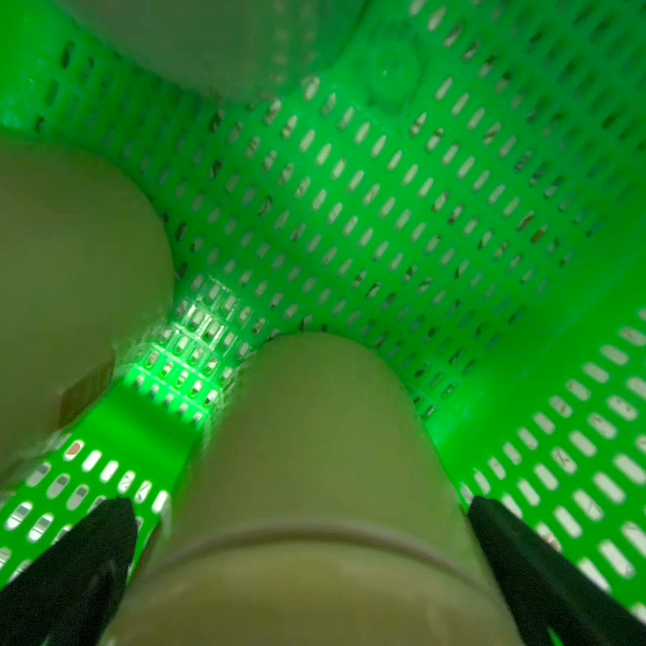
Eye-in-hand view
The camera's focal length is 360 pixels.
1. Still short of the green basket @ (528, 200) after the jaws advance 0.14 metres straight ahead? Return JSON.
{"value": false}
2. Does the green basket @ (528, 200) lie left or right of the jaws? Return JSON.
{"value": "right"}
